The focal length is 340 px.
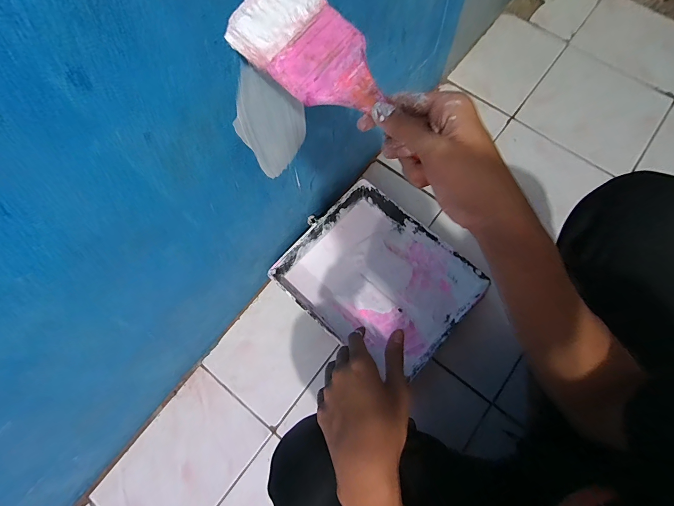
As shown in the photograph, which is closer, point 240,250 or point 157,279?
point 157,279

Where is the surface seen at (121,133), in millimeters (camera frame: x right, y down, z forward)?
(-163, -90, 254)

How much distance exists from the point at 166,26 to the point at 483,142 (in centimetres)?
23.9

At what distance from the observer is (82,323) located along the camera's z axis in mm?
350

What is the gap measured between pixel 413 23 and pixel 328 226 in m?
0.387

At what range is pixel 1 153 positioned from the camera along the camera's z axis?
20.2 cm

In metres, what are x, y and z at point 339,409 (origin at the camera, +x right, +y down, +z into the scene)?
(0.003, 0.138, 0.296)

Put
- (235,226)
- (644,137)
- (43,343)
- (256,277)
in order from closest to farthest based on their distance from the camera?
(43,343) → (235,226) → (256,277) → (644,137)

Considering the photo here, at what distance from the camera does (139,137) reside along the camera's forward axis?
0.879 ft

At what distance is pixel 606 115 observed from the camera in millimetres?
812

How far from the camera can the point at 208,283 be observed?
1.685 ft

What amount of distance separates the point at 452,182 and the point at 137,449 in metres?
0.726

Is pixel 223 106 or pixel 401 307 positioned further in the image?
pixel 401 307

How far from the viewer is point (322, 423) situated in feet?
1.027

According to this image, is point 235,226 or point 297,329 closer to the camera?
point 235,226

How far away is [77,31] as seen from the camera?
19.5cm

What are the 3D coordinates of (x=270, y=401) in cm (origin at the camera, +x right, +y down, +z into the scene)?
(-12.9, 29.0, 65.4)

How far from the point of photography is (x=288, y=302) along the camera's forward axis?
69.0 cm

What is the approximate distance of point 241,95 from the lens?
0.332 meters

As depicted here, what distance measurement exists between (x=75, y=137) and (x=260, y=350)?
53.3cm

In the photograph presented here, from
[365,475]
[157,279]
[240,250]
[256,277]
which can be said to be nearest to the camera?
[365,475]

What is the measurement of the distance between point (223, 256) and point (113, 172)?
238 millimetres

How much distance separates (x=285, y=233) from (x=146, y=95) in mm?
402
